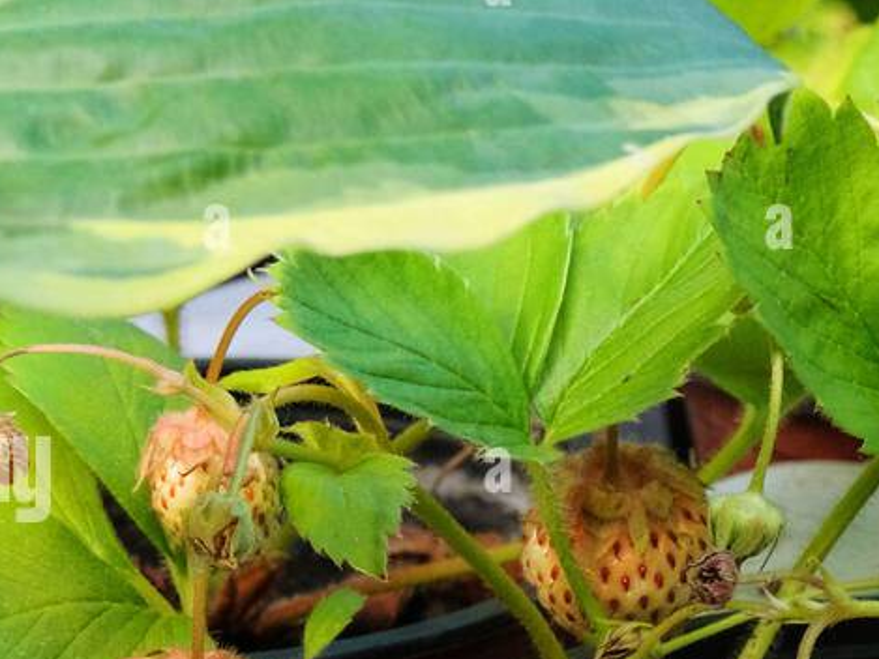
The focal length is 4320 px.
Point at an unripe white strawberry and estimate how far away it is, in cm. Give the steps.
Position in the image: (619, 534)
Edge pixels: (551, 615), (681, 465)
Apparent size = sqrt((681 - 551)^2 + (615 - 465)^2) = 198 px
Physical size: about 2.7 cm
Depth = focal length * physical size / apparent size = 4320 * 2.7 / 198 = 58.9 cm
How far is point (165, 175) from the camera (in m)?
0.43
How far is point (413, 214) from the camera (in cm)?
42.7
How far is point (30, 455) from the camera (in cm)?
59.5
